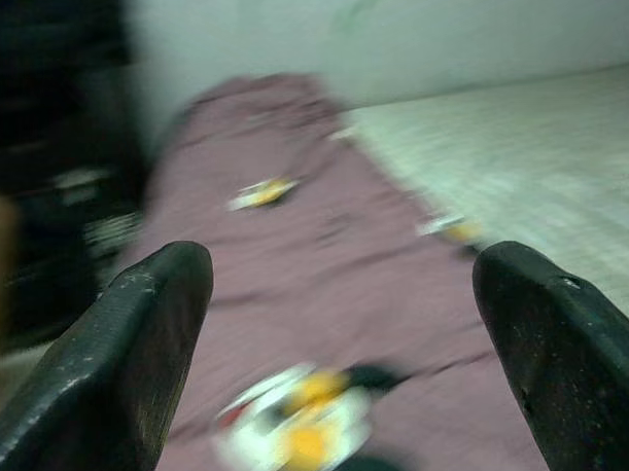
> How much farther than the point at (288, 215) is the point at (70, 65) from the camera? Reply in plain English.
The camera's distance to the point at (70, 65) is greater than its distance to the point at (288, 215) by 25.2cm.
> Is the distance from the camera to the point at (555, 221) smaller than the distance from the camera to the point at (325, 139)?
Yes.
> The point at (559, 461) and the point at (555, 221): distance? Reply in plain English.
The Euclidean distance from the point at (559, 461) to the point at (555, 221) measures 54.8cm.
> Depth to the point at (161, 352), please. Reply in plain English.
The point at (161, 352) appears at a camera distance of 7.2cm.
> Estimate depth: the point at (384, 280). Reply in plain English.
The camera is separated from the point at (384, 280) by 42.8cm.
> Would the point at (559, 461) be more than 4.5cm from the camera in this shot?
Yes.
